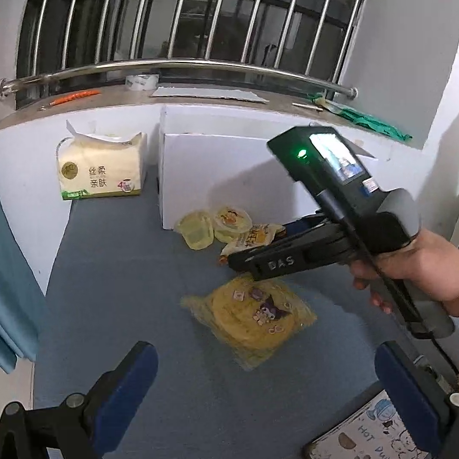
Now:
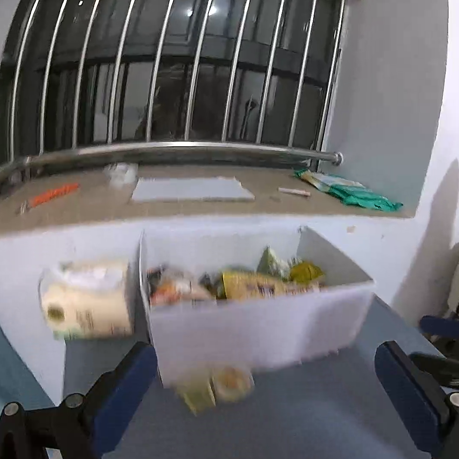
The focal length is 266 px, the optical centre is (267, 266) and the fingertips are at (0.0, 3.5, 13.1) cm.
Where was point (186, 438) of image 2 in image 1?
[180, 271]
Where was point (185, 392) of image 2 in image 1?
[186, 233]
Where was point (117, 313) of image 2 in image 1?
[129, 168]
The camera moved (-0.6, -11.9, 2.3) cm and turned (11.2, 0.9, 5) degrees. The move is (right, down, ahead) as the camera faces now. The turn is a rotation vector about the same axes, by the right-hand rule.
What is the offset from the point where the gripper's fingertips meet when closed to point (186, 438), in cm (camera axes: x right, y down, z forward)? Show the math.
Match in image 1: (180, 271)
Lens distortion: too large to triangulate
Estimated depth ≈ 22.5 cm
Right of the camera ≈ -8.5 cm
Down from the camera ≈ 18.0 cm
From the fingertips = (right, down, depth) - fingertips = (-8.5, 18.0, 22.5) - (0.0, 3.5, 13.1) = (-8.5, 14.5, 9.4) cm
Between the fingers? no
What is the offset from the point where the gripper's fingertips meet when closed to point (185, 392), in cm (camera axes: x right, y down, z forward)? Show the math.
Match in image 1: (186, 233)
Lens distortion: too large to triangulate
Estimated depth ≈ 25.4 cm
Right of the camera ≈ -8.9 cm
Down from the camera ≈ 13.7 cm
From the fingertips = (right, down, depth) - fingertips = (-8.9, 13.7, 25.4) - (0.0, 3.5, 13.1) = (-8.9, 10.2, 12.3) cm
Between the fingers? no
